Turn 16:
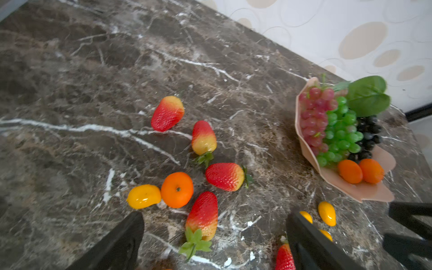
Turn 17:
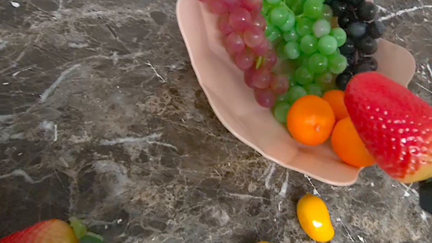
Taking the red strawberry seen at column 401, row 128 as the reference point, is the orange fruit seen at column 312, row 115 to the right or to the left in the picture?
Left
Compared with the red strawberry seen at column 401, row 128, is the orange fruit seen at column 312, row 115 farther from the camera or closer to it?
Farther
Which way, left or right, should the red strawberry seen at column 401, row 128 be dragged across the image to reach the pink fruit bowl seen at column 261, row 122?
Left
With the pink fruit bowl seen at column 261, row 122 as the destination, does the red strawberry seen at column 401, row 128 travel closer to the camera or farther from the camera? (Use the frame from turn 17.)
Farther
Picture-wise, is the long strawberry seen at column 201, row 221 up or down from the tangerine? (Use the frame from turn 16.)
Down
